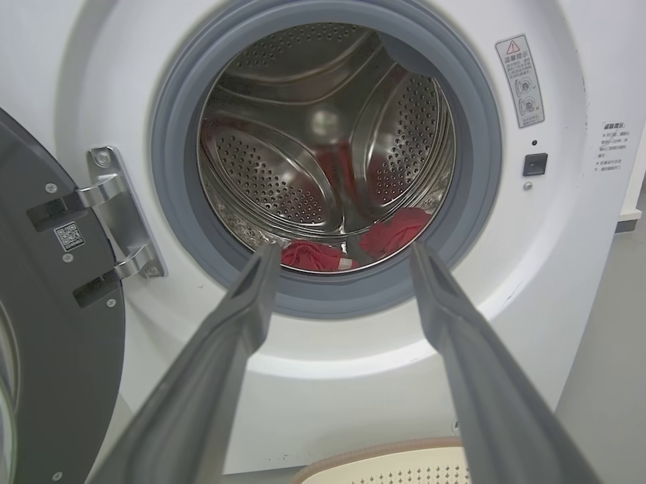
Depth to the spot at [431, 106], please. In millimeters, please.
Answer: 684 millimeters, roughly.
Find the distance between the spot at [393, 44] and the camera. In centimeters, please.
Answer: The depth is 30.7 centimeters.
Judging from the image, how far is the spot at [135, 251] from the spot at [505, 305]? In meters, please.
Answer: Around 0.417 meters.
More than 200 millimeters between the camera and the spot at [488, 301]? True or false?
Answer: True
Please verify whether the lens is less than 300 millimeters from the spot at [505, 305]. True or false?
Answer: False
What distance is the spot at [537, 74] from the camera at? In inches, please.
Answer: Estimated at 11.0 inches.
